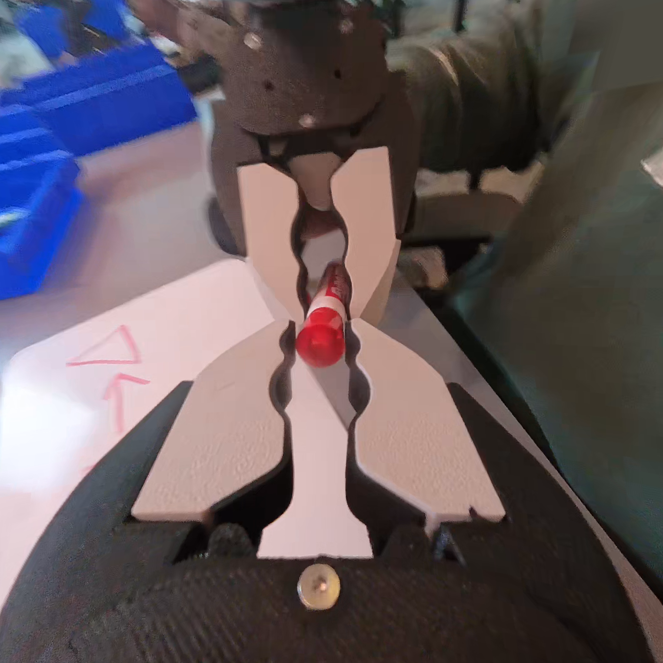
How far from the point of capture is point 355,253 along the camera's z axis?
15.9 centimetres

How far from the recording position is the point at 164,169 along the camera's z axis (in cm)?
48.9

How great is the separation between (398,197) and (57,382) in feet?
0.994

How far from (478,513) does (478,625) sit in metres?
0.020

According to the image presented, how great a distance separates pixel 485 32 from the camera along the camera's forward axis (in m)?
0.291

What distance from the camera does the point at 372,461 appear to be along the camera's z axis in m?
0.072

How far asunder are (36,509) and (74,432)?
52mm

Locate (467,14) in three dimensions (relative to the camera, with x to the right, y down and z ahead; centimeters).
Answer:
(98.4, -229.6, 269.8)

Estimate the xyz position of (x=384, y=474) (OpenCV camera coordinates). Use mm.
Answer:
(11, 29, 69)

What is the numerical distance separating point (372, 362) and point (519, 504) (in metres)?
0.050

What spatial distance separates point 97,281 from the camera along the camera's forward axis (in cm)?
35.9

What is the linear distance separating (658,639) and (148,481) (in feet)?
0.755

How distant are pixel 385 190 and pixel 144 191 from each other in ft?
1.377

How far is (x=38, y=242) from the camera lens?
359mm

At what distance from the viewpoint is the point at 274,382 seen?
0.094m

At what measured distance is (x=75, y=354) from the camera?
0.299 meters

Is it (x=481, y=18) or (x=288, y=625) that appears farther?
(x=481, y=18)

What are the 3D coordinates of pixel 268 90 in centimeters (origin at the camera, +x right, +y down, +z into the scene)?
(-2.8, -10.6, 15.9)

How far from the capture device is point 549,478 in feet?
0.231

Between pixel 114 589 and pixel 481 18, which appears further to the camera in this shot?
pixel 481 18
